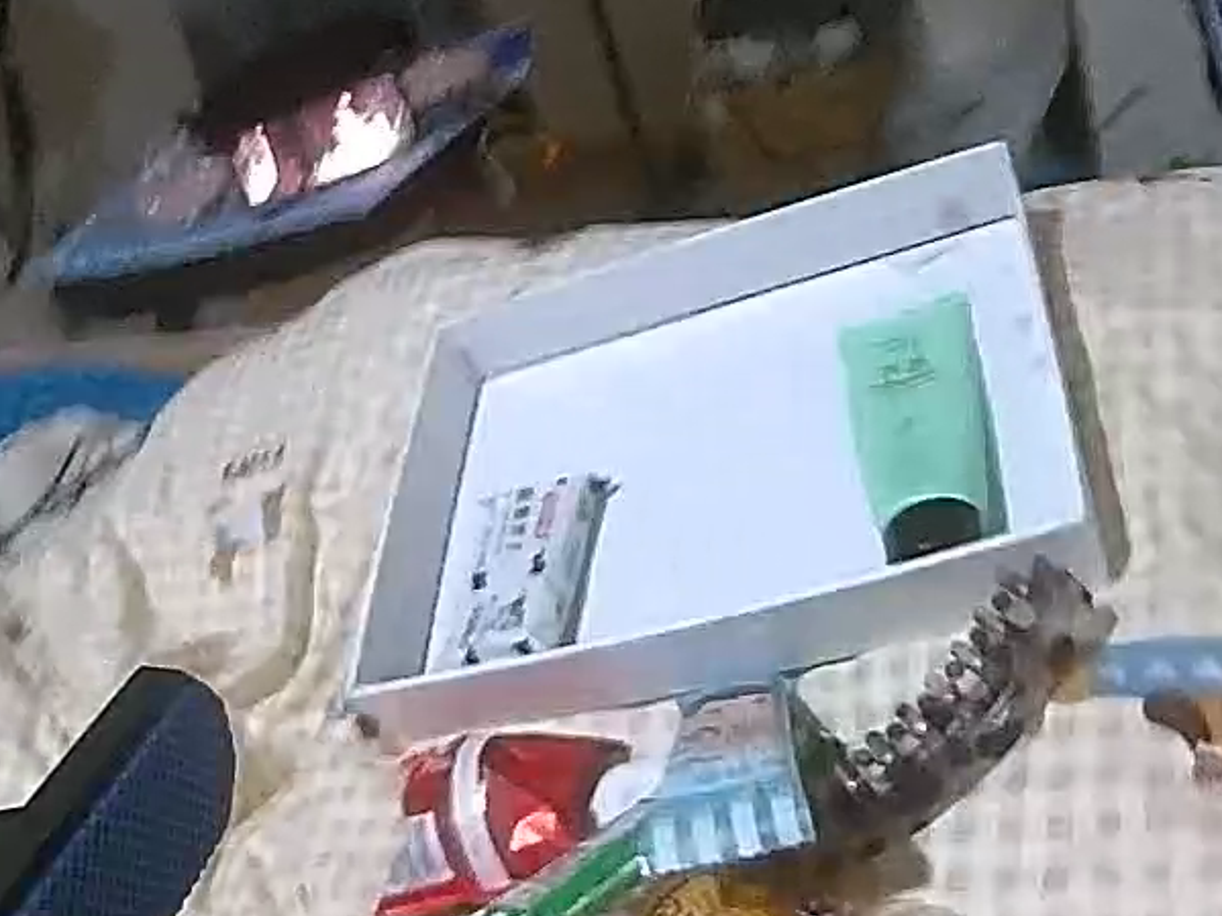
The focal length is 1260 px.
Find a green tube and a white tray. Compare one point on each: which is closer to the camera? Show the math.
Green tube: at (912, 421), depth ~ 42.8 cm
White tray: at (415, 470), depth ~ 50.8 cm
Comparison: 42.8 < 50.8
Closer: green tube
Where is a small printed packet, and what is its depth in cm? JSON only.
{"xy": [525, 564], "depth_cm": 45.8}
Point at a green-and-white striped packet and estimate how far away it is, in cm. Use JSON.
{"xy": [604, 888], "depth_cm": 30.3}
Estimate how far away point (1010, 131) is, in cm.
174.5
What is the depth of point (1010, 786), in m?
0.33
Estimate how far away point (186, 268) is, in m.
1.07
